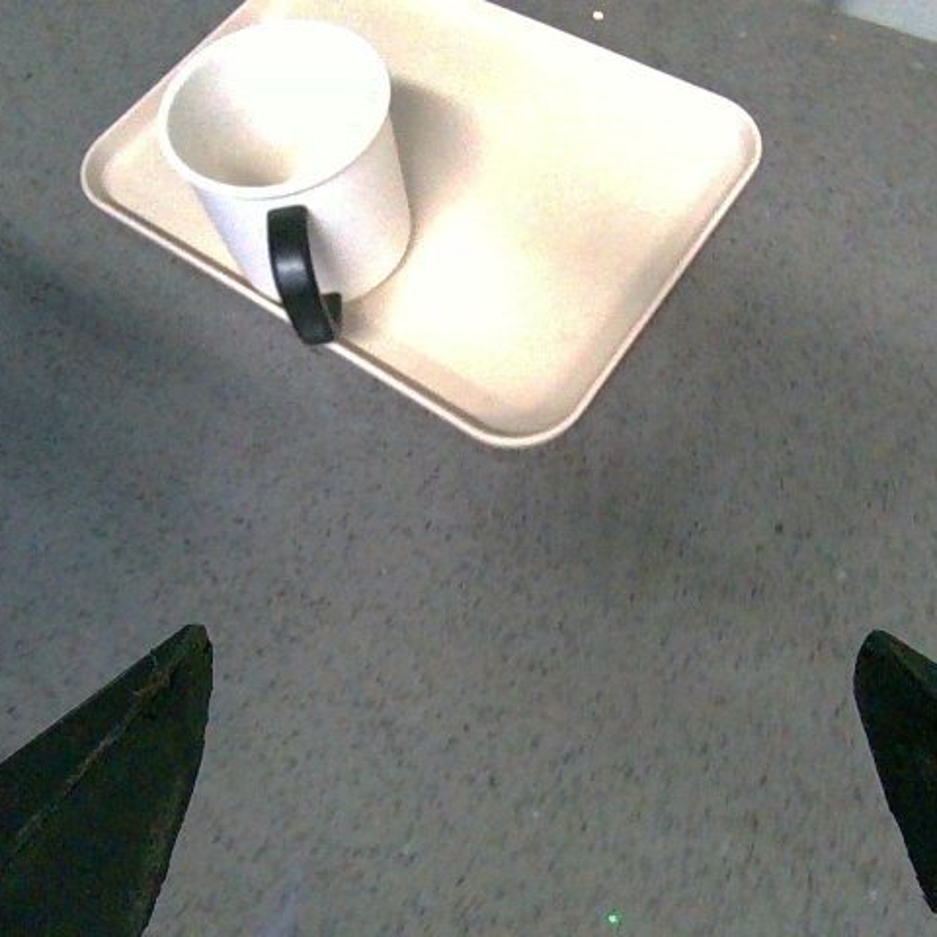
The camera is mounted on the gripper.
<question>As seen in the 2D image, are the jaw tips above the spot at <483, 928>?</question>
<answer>yes</answer>
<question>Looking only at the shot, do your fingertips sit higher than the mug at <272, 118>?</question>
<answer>no</answer>
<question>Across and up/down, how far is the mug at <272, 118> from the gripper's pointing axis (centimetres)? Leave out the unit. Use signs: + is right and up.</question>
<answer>[-9.6, 3.7]</answer>
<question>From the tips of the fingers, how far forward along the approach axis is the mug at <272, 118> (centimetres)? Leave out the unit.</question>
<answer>29.6</answer>
